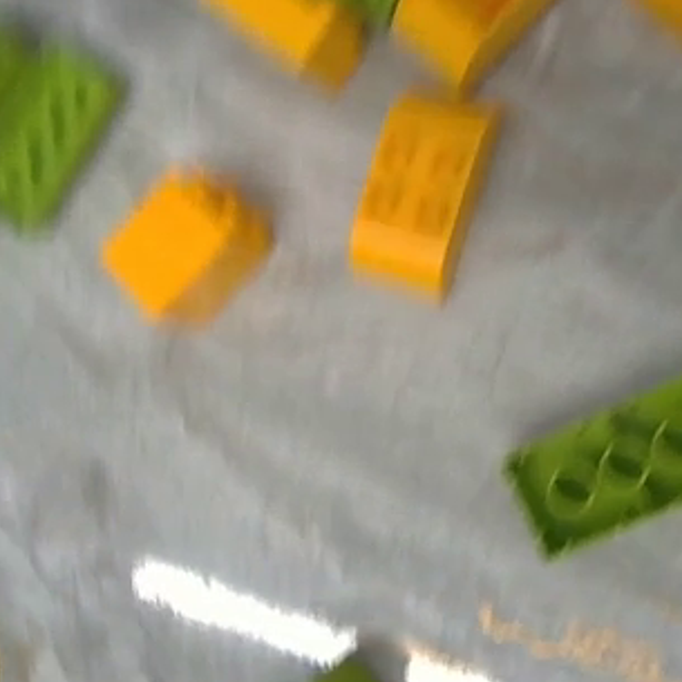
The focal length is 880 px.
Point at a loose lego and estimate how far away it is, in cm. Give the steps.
Pixel: (423, 188)
Opposite edges: (392, 279), (449, 100)
Size in the image = sqrt((449 - 392)^2 + (279 - 100)^2) = 188 px
True size ≈ 5.8 cm
Depth = focal length * true size / size in the image = 880 * 5.8 / 188 = 27.1 cm
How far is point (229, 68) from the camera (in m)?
0.31
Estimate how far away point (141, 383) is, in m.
0.30
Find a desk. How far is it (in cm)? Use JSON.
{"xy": [30, 466], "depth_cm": 31.4}
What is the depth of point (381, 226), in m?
0.27
